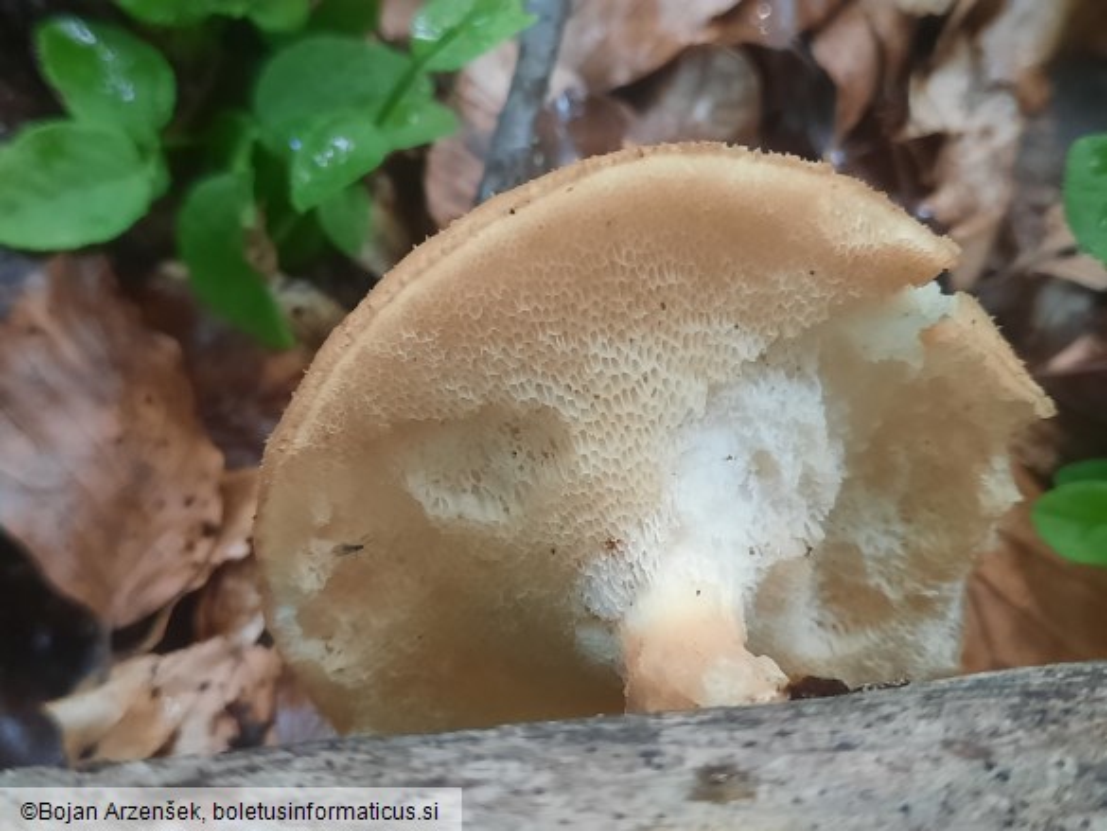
Estimate the distance between the camera and the mushroom.
16.7 cm.
From where this photo was taken, how far away is the dry brown leaf at 175,705?
20.5 cm.
